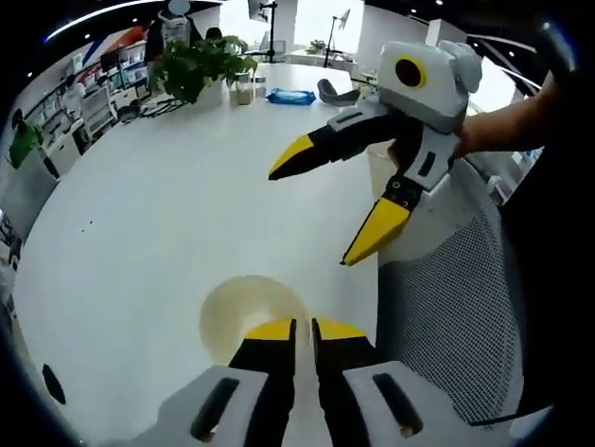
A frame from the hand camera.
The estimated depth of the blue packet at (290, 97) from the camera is 62.8 centimeters.
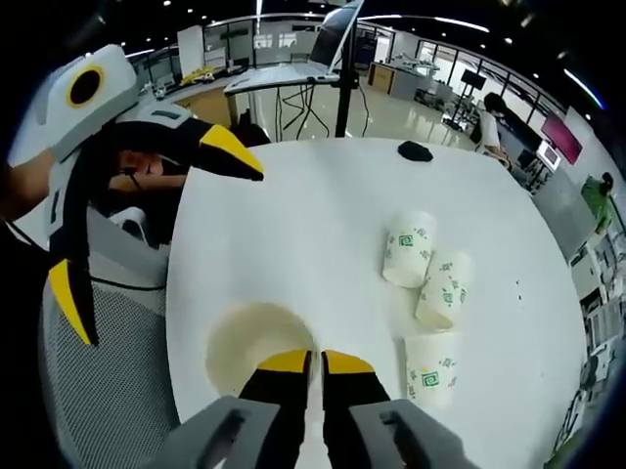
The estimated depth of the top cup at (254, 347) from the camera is 12.7 centimeters.
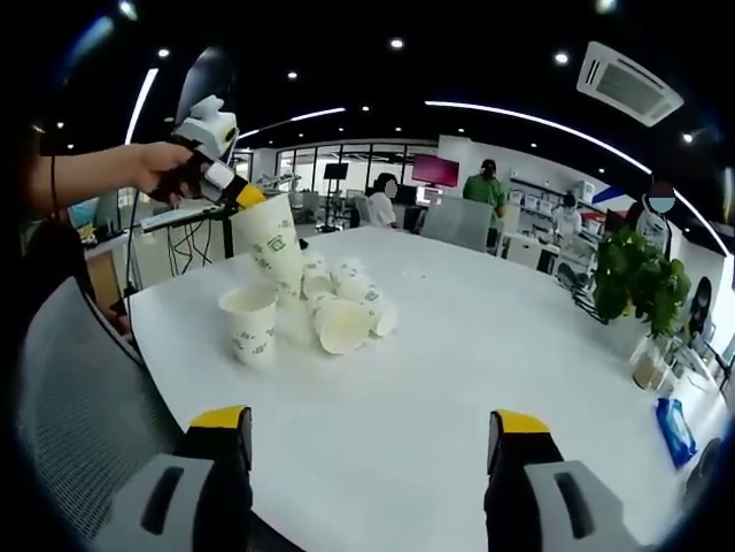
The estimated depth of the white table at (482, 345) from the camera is 36.6 centimeters.
